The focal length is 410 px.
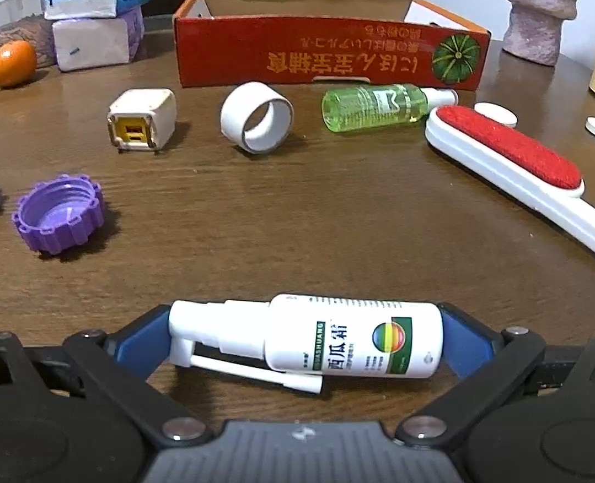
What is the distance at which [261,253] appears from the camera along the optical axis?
21.0 cm

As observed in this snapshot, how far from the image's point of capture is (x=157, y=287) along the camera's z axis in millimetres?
189

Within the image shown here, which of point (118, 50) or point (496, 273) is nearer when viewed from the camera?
point (496, 273)

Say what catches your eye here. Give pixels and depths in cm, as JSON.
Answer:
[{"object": "white spray bottle", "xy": [336, 344], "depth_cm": 13.0}, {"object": "red cardboard box", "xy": [330, 60], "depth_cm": 37.5}, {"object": "brown table", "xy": [308, 226], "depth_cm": 22.7}]

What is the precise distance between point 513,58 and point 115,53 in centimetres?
61.5

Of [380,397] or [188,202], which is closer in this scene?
[380,397]

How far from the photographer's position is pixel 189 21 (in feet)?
1.080

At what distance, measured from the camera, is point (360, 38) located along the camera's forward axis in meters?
0.361

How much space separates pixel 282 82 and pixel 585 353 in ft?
1.209

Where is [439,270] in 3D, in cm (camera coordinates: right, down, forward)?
(7.3, 1.6, 20.4)

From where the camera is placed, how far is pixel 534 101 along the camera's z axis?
0.417 meters

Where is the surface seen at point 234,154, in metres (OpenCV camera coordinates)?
(-0.044, -0.060, 0.282)

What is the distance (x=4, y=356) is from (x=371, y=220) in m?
0.196

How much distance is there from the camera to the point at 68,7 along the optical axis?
0.381 metres

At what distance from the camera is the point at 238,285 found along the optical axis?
0.194m

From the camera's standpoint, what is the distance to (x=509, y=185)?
248 millimetres

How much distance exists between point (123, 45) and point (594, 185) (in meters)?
0.522

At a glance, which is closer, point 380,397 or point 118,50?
point 380,397
